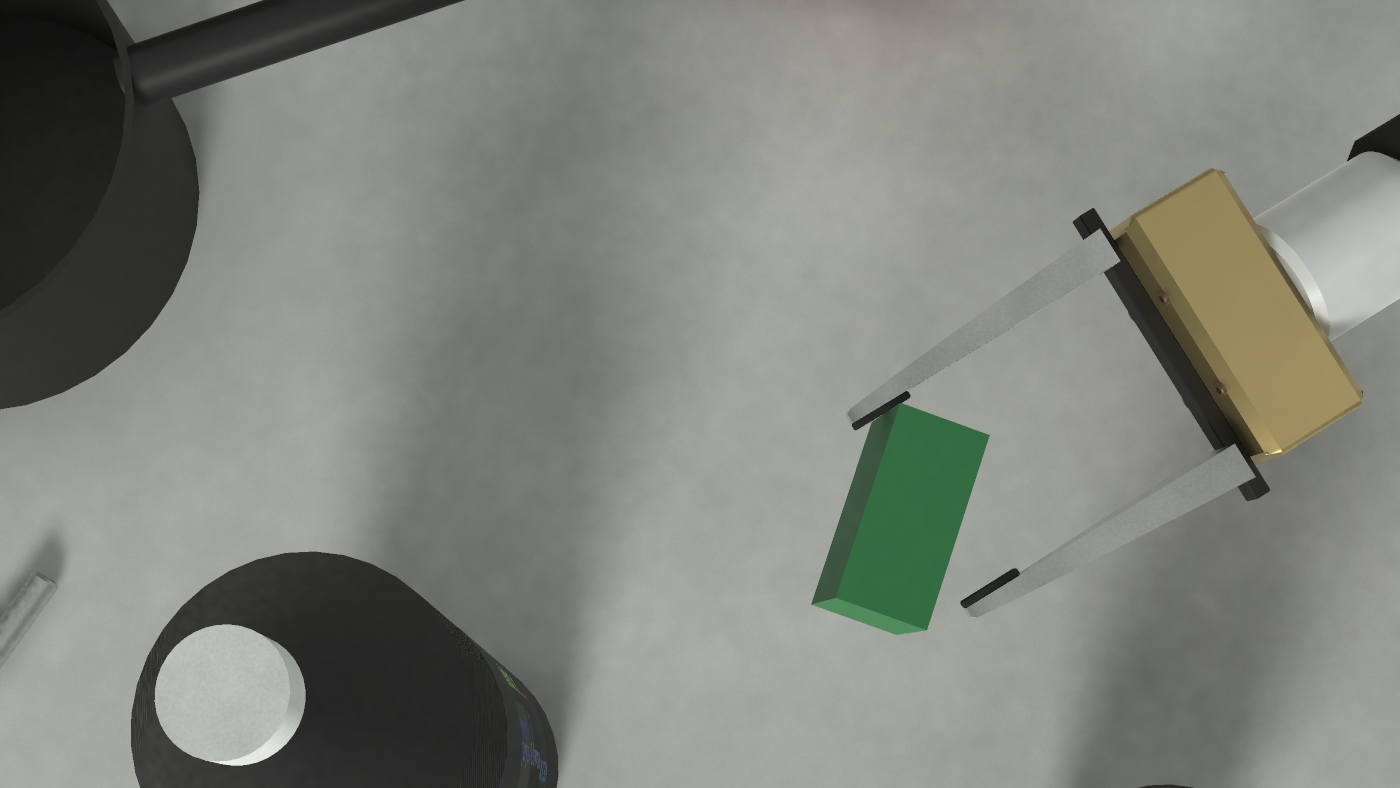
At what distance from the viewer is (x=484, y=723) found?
0.555 meters

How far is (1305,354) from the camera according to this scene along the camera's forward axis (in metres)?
0.651

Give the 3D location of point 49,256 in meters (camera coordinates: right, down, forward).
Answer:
(-0.254, -0.054, 0.802)

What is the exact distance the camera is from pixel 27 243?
0.803 metres

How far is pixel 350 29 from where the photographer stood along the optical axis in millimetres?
715

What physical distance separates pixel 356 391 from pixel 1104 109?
0.312 m

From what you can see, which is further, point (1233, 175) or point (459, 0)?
point (1233, 175)

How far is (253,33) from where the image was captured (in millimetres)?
714

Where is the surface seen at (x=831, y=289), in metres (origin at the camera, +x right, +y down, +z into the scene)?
(0.051, -0.040, 0.793)

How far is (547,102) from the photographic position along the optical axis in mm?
815

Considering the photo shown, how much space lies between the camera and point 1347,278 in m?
0.654

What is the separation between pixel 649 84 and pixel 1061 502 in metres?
0.230

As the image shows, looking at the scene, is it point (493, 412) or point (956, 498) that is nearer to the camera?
point (956, 498)

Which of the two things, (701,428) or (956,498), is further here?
(701,428)

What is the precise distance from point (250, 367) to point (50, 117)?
0.132 meters

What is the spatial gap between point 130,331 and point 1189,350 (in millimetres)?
396

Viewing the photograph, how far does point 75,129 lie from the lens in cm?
81.4
